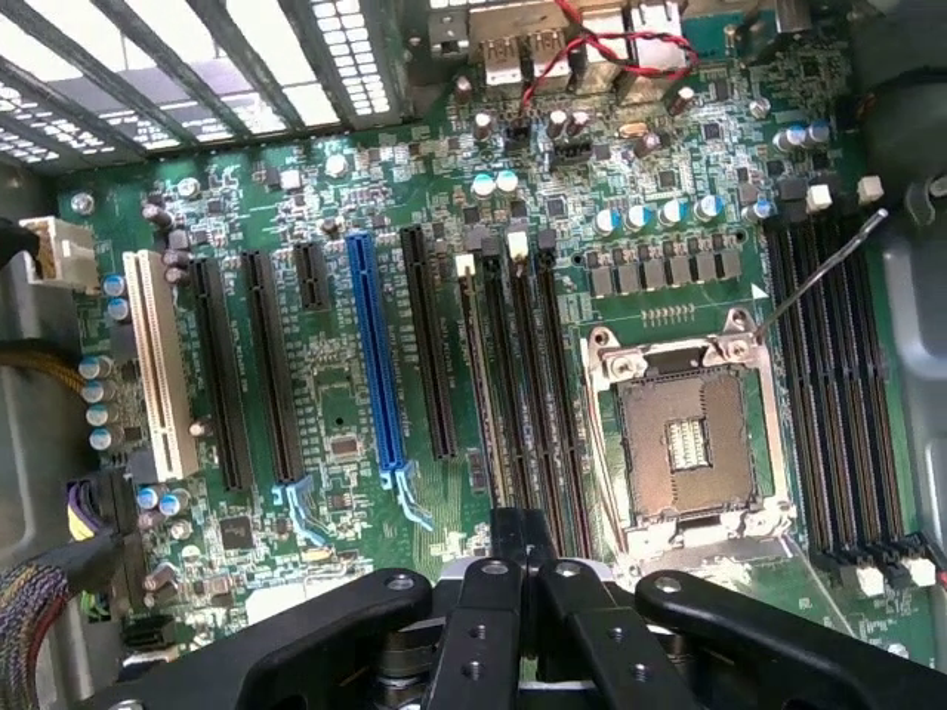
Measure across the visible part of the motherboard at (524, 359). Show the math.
Physical size ≈ 31.8 cm
Endpoints: (86, 388), (889, 335)
Size in pixels = √((889 − 86)² + (388 − 335)²) = 805 px
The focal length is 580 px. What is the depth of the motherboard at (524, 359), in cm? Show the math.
Distance = focal length × physical size / size in pixels = 580 × 31.8 / 805 = 22.9 cm
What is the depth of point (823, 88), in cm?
23.4
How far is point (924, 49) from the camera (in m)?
0.199
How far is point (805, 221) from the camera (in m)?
0.219
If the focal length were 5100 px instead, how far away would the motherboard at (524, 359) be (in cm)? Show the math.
Distance = focal length × physical size / size in pixels = 5100 × 31.8 / 805 = 201.5 cm
